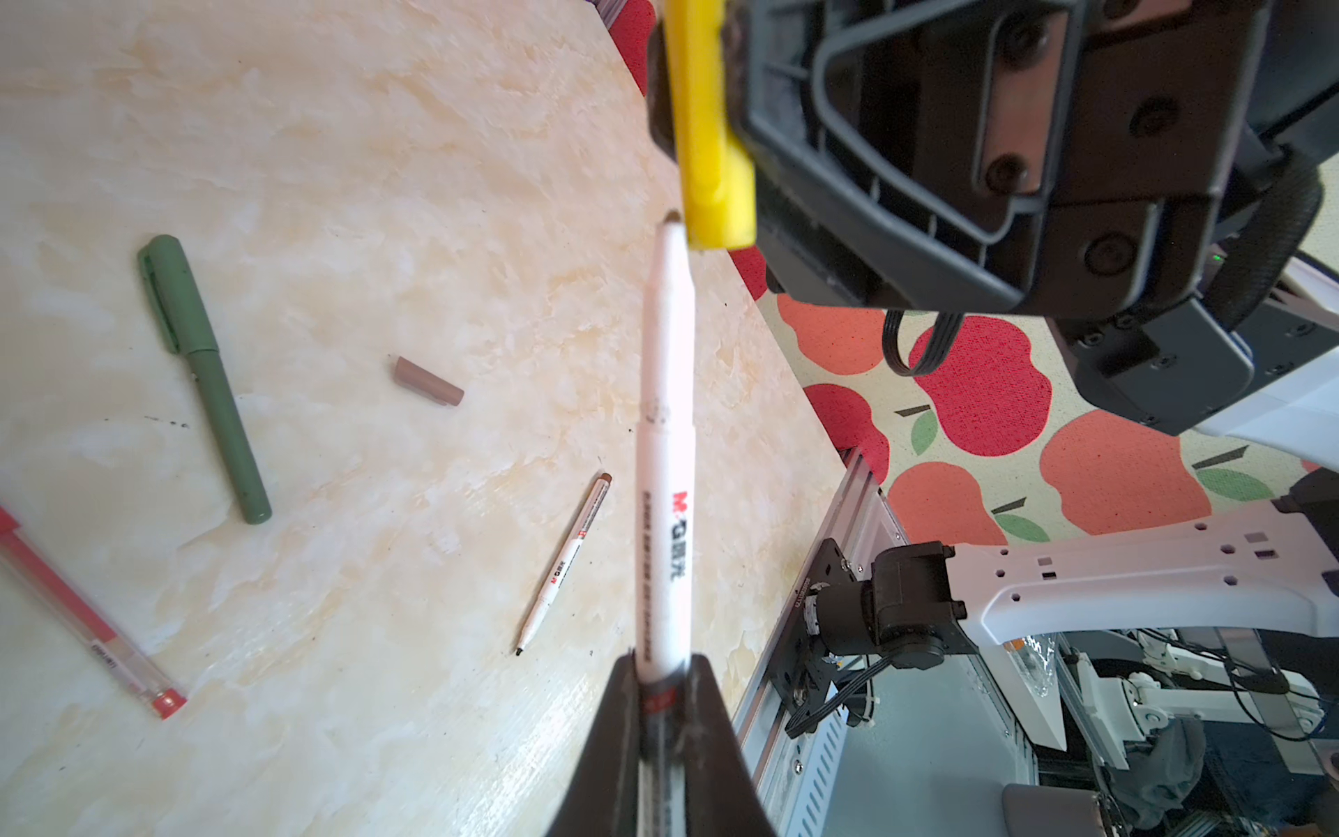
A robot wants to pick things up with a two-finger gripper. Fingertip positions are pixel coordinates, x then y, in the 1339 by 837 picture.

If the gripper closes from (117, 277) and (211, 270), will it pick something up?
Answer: No

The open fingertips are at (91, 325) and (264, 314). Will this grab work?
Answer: Yes

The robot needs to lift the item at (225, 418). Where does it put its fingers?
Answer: [[162, 390], [255, 375]]

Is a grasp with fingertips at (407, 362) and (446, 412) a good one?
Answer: No

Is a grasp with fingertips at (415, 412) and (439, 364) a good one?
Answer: Yes

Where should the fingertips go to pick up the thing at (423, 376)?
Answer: [[416, 409], [437, 366]]

